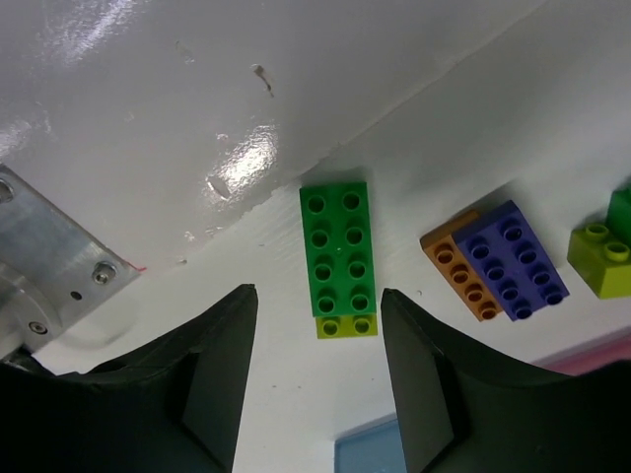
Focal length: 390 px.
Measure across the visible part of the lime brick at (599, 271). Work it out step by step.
Actual size ≈ 3.7 cm
Edge pixels: (599, 224), (599, 298)
Size in the image = 298 - 224 = 74 px
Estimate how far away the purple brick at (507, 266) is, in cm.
17.8
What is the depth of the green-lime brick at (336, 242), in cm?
18.6
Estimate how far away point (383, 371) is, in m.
0.259
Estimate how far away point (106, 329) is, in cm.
24.4
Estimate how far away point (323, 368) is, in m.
0.258
